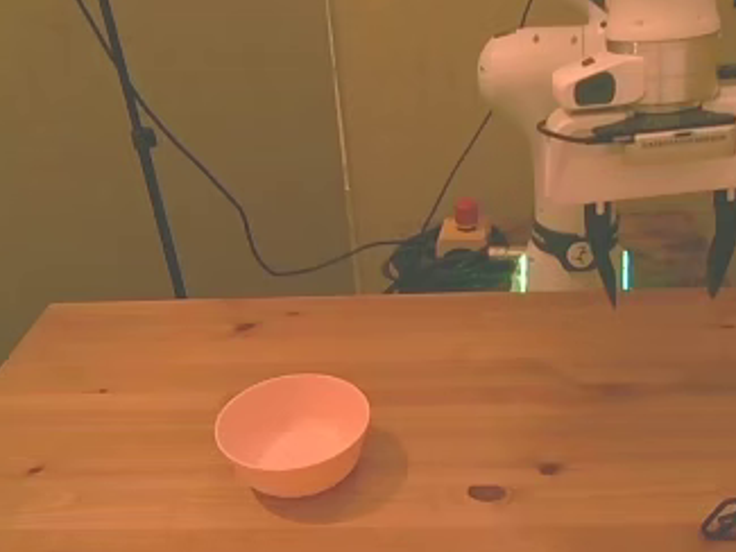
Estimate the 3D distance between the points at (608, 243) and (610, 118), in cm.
10.9
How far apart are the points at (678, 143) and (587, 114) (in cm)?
8.2
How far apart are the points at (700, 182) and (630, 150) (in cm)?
6.3
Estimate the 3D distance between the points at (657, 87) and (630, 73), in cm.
2.3
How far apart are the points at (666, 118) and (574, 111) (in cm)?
7.2
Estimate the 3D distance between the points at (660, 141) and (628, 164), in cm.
3.0
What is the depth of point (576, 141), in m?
0.71
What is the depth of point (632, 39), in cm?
65.7
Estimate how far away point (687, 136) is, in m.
0.71
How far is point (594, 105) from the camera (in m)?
0.68
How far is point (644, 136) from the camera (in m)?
0.71
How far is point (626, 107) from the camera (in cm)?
67.7
